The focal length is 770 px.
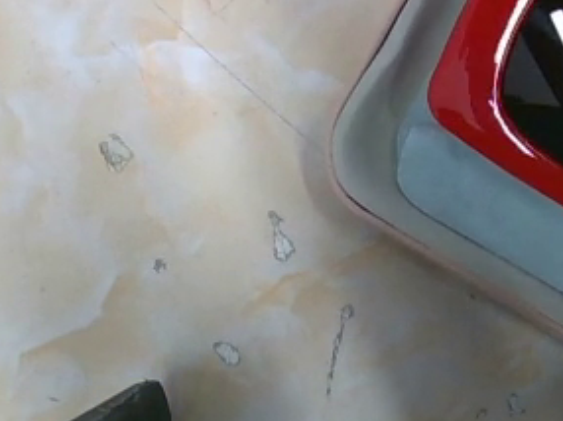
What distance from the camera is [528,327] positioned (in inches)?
5.79

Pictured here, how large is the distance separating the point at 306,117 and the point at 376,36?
2.2cm

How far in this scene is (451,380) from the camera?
0.15 m

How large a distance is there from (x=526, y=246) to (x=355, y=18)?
5.9 centimetres

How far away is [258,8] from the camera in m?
0.17

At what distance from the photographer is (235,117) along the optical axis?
0.16m

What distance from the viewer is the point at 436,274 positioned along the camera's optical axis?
152mm

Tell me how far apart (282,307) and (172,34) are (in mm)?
61

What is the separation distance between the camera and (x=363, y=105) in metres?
0.16

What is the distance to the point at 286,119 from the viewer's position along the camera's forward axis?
0.16 metres

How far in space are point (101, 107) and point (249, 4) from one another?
37 mm

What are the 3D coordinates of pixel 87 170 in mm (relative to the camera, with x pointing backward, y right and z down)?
(-166, -39, -8)

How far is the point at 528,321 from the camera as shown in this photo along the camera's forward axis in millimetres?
147

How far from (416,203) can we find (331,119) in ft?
0.08

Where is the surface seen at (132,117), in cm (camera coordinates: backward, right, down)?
(-16.6, -3.0, -1.9)

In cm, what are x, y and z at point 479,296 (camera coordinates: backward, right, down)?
(-15.0, 3.9, 1.7)

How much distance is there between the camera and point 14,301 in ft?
0.54

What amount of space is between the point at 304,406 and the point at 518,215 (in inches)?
2.27
